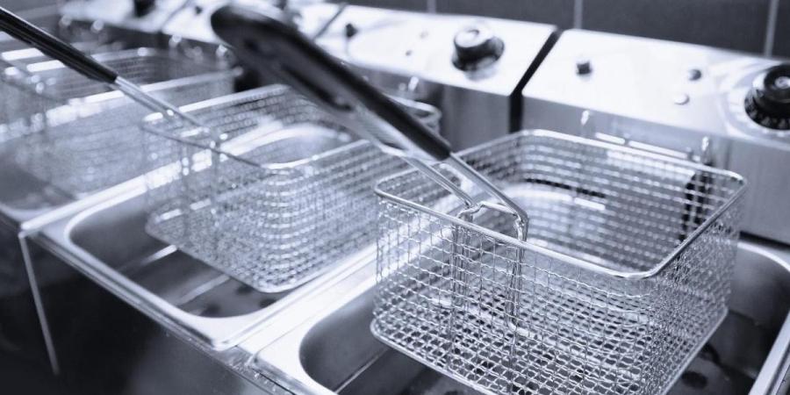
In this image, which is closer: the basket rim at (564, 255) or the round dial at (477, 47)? The basket rim
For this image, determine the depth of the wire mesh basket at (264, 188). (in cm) ~89.1 centimetres
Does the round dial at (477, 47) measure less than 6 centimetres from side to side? Yes
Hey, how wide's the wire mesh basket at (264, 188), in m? ~0.196 metres
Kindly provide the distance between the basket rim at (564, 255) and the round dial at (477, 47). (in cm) ~34.7 centimetres
